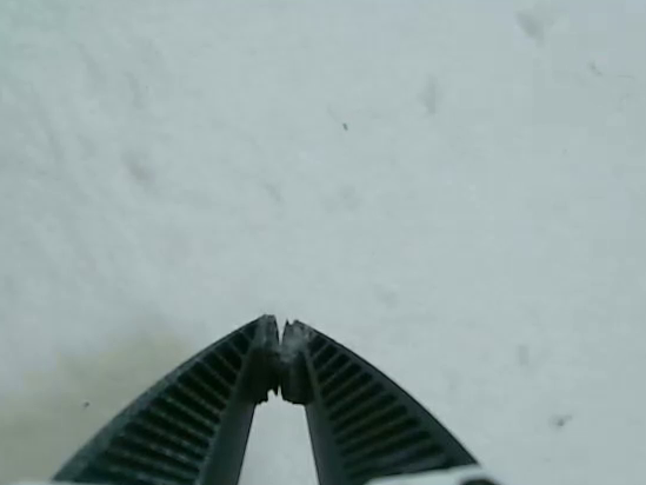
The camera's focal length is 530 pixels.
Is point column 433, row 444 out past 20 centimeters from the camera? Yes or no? No
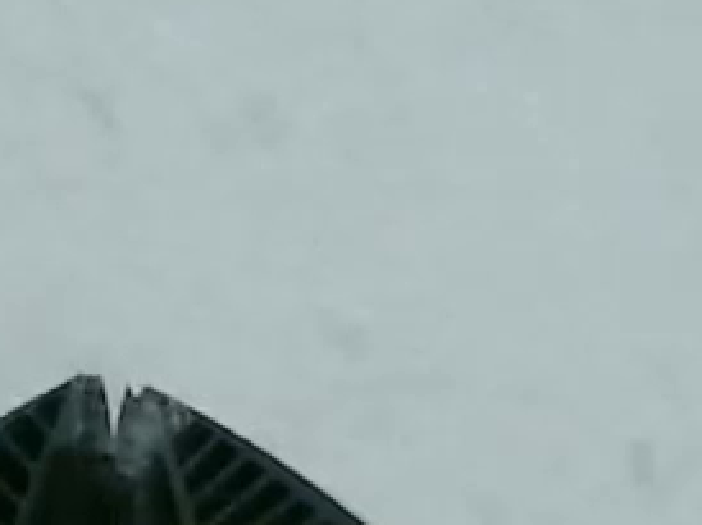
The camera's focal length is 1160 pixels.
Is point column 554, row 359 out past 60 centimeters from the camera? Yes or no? No
